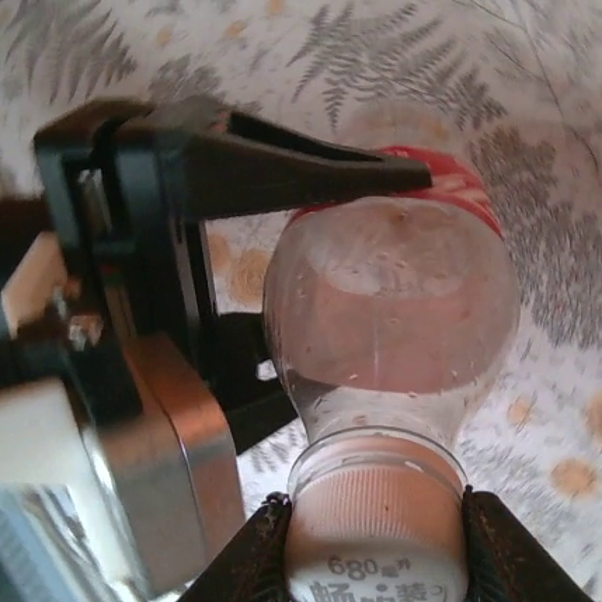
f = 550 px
The range from the camera to the white cap seen at <371, 533> is 83 mm.
